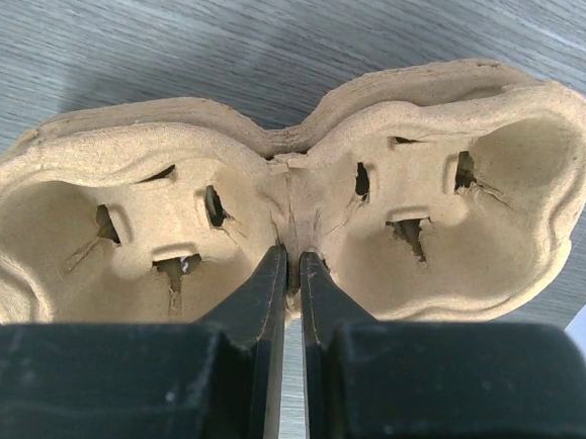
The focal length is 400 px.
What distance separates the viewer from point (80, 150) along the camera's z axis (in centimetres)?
11.8

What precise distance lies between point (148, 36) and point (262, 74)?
0.050 meters

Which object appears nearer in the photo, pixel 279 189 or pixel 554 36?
pixel 279 189

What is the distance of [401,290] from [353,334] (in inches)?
5.36

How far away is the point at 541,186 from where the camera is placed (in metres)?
0.142

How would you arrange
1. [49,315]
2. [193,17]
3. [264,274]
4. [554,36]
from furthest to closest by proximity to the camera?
[554,36] → [193,17] → [49,315] → [264,274]

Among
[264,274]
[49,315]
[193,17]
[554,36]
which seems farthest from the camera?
[554,36]

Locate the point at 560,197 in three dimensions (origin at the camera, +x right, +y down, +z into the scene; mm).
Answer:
(95, -8, 138)

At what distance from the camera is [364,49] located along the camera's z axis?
0.591 feet

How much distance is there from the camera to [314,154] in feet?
0.417

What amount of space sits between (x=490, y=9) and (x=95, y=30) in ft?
0.576

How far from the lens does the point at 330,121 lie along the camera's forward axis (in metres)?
0.146

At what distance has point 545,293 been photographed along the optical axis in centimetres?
28.1

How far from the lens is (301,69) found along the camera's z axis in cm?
18.0

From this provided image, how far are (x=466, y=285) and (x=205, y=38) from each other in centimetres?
15.2

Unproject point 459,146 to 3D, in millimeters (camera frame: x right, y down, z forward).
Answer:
(71, -31, 167)

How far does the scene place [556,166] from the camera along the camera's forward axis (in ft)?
0.444

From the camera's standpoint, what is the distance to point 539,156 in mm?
140

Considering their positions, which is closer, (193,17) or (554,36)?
(193,17)

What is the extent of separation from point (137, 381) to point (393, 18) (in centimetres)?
18.6

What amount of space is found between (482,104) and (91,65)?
154mm

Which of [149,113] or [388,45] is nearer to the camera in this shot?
[149,113]

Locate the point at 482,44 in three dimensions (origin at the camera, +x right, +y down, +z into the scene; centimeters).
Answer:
(9.2, -8.5, 18.7)
